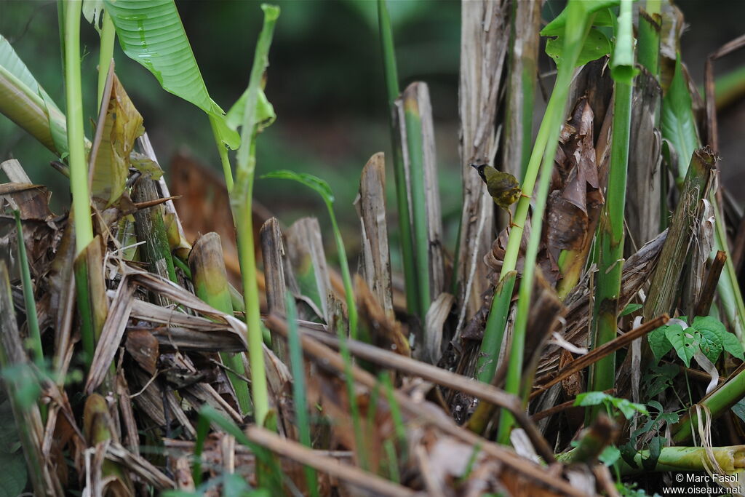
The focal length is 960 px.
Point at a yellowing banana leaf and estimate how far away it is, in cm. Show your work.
Location: (114, 143)
Edge pixels: (106, 204), (118, 79)
Apparent size = √((118 − 106)² + (204 − 79)²) = 126 px
Real size ≈ 18.0 cm
Depth = focal length × real size ÷ apparent size = 960 × 18.0 ÷ 126 = 137.1 cm
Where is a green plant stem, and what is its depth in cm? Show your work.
Location: (612, 242)
Edge pixels: (594, 412), (624, 84)
Apparent size = √((624 − 594)² + (412 − 84)²) = 329 px
Real size ≈ 47.0 cm
Depth = focal length × real size ÷ apparent size = 960 × 47.0 ÷ 329 = 137.1 cm
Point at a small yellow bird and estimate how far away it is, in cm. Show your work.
Location: (500, 187)
Edge pixels: (482, 164), (516, 225)
Apparent size = √((516 − 482)² + (225 − 164)²) = 70 px
Real size ≈ 10.0 cm
Depth = focal length × real size ÷ apparent size = 960 × 10.0 ÷ 70 = 137.1 cm
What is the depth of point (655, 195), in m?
1.717
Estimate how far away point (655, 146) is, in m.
1.663
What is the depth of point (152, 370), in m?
1.326
